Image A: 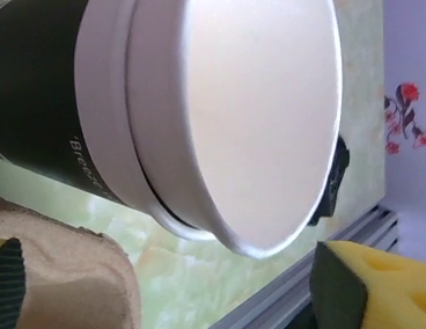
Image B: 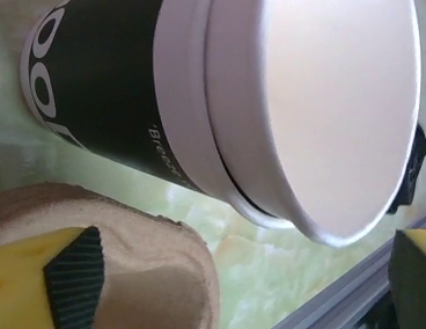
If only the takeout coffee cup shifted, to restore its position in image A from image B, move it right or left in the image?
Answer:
Left
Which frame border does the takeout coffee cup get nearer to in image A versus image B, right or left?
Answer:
Left
